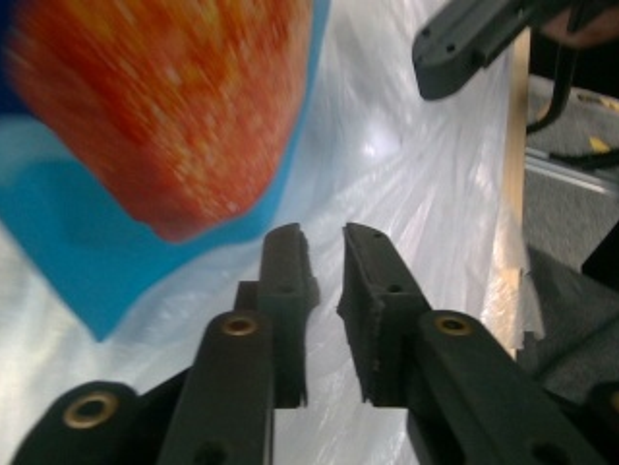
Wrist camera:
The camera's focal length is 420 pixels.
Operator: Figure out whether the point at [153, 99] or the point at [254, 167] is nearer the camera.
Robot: The point at [153, 99].
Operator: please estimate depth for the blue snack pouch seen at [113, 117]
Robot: Approx. 74 mm.
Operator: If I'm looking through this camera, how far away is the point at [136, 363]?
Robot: Approx. 125 mm.
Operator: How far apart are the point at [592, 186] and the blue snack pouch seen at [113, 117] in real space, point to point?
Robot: Approx. 1471 mm.
